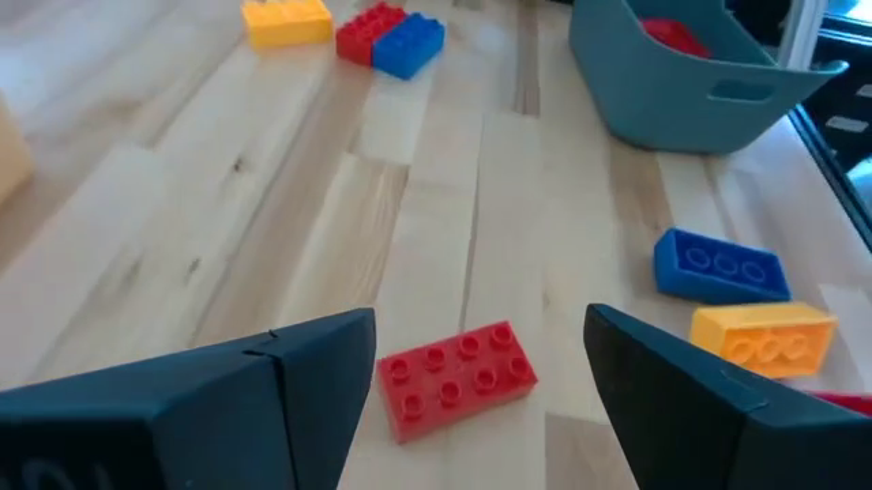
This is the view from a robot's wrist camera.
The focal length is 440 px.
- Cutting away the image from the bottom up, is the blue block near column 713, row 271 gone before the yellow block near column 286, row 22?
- Yes.
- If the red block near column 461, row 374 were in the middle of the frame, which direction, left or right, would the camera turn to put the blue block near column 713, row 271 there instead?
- Right.
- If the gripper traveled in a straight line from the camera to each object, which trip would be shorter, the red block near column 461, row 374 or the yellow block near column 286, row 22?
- The red block.
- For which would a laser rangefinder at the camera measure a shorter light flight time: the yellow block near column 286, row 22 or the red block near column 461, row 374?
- The red block.
